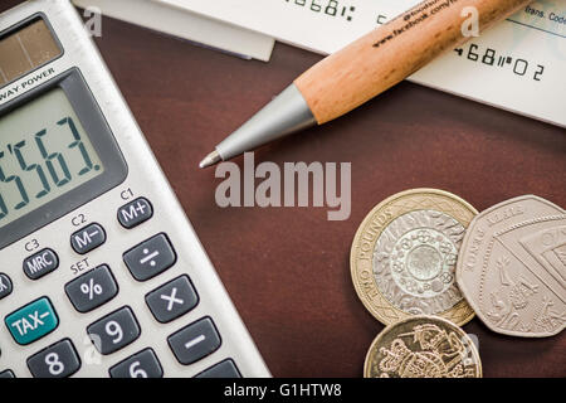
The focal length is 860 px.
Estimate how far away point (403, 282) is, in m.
0.185
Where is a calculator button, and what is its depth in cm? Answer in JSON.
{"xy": [195, 341], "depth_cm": 17.1}
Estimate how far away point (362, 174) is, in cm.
18.9
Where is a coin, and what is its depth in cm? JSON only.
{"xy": [411, 256], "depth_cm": 18.6}
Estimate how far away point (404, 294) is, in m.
0.185
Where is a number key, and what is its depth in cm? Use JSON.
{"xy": [55, 360], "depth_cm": 17.2}
